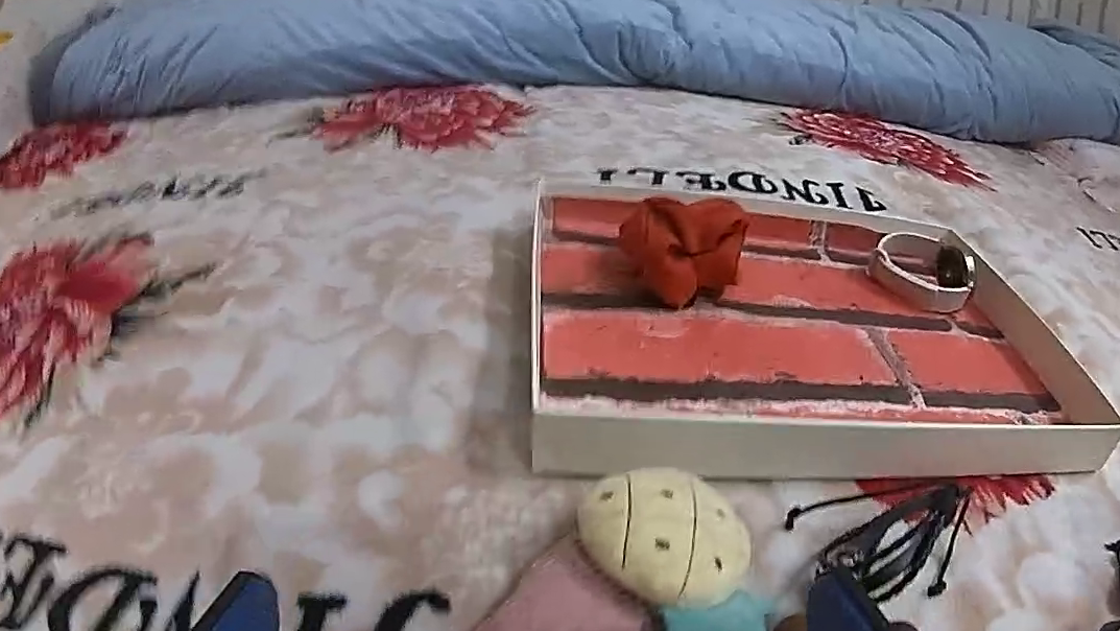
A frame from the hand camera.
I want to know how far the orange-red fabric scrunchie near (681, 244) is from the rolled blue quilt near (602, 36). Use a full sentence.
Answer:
The vector from the orange-red fabric scrunchie near (681, 244) to the rolled blue quilt near (602, 36) has a length of 0.574 meters.
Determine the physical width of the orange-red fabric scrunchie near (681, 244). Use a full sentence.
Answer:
A grasp on the orange-red fabric scrunchie near (681, 244) requires a jaw opening of about 0.069 meters.
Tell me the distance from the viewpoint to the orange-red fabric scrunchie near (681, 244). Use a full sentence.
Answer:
The orange-red fabric scrunchie near (681, 244) sits 0.342 meters from the camera.
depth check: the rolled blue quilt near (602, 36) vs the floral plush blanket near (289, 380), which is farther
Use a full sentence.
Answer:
When the rolled blue quilt near (602, 36) and the floral plush blanket near (289, 380) are compared by camera distance, the farther is the rolled blue quilt.
